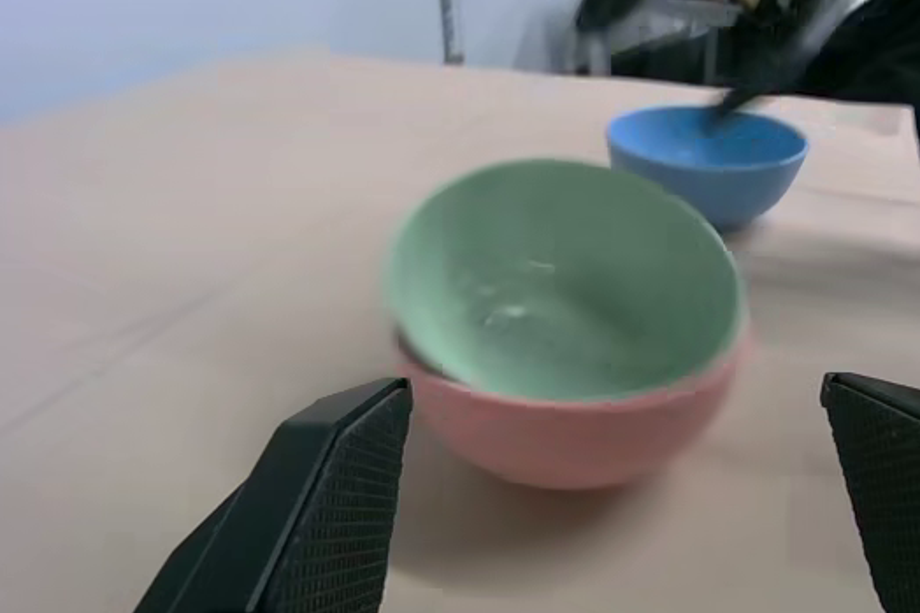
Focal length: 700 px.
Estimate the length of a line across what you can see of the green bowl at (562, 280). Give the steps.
Physical size: about 12.3 cm
Opposite edges: (388, 280), (738, 280)
Size in pixels = 738 - 388 = 350 px
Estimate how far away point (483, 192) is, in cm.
27.9
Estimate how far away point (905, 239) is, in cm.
42.8
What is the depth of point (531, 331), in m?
0.29
